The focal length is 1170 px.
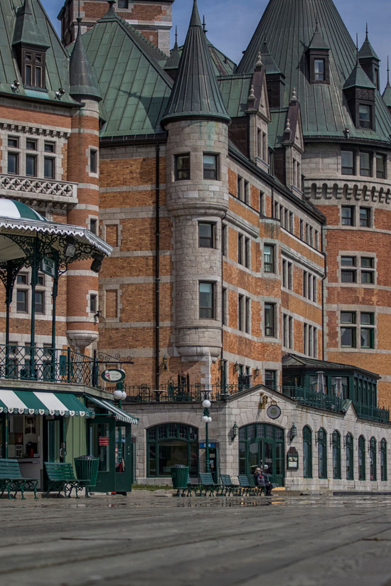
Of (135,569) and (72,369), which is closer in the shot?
(135,569)

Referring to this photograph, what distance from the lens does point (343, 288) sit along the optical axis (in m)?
74.8

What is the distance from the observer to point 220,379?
54419mm

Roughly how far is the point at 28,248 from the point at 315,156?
142ft

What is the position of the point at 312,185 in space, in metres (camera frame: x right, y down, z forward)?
(7.35, -6.77, 74.45)

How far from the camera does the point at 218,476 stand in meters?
44.4

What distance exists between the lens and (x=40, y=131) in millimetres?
50764

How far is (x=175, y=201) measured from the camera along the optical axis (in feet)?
177

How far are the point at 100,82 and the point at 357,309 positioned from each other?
25073 mm

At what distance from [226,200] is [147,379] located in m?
9.09

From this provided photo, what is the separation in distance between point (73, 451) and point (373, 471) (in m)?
40.0

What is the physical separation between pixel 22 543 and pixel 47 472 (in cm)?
2512

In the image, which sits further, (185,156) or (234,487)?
(185,156)

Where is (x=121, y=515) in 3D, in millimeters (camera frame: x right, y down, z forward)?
(-664, 1987, 10443)

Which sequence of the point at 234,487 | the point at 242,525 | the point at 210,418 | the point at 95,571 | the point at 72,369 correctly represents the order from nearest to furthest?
the point at 95,571 < the point at 242,525 < the point at 72,369 < the point at 234,487 < the point at 210,418

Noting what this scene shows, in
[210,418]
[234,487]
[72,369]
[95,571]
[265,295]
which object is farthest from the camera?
[265,295]

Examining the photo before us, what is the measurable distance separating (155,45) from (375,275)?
20.1m

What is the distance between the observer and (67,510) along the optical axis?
469 inches

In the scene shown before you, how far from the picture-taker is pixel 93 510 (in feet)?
39.7

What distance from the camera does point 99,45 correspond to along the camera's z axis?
61.2m

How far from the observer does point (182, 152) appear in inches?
2141

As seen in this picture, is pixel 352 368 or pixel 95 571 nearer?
pixel 95 571

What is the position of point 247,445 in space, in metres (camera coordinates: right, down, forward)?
(2.31, 6.83, 52.57)
